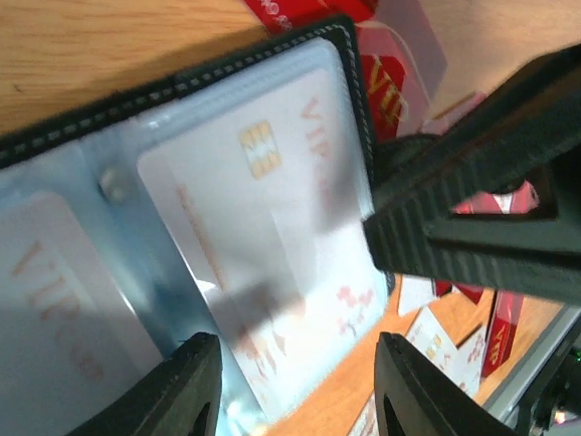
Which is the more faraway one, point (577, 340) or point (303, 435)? point (577, 340)
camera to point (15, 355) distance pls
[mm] 74
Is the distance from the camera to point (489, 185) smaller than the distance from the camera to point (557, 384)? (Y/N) Y
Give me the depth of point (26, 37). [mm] 68
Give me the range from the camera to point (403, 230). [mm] 100
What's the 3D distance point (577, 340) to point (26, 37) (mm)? 515
